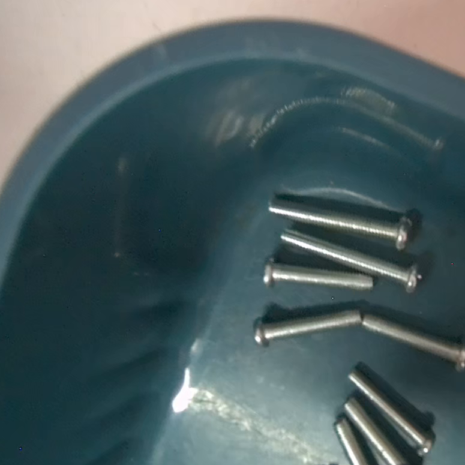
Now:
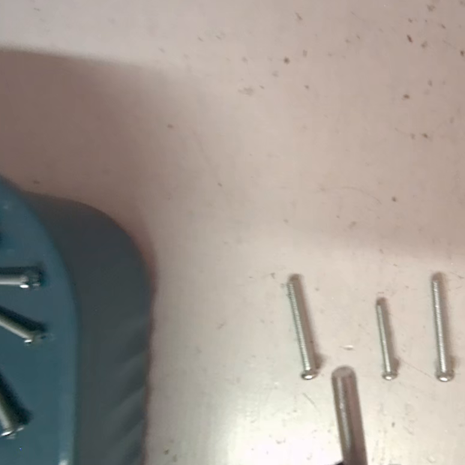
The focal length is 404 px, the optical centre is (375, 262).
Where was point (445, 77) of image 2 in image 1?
out of view
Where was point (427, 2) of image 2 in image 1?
out of view
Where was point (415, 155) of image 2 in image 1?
out of view
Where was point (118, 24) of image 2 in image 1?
out of view
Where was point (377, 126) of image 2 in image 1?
out of view
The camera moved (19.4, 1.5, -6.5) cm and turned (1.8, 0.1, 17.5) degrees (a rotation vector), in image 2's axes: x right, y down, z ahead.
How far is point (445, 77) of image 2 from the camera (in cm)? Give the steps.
In image 1: out of view, so can't triangulate
Estimated depth ≈ 17.9 cm
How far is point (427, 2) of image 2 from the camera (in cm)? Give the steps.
In image 1: out of view, so can't triangulate
Estimated depth ≈ 17.7 cm
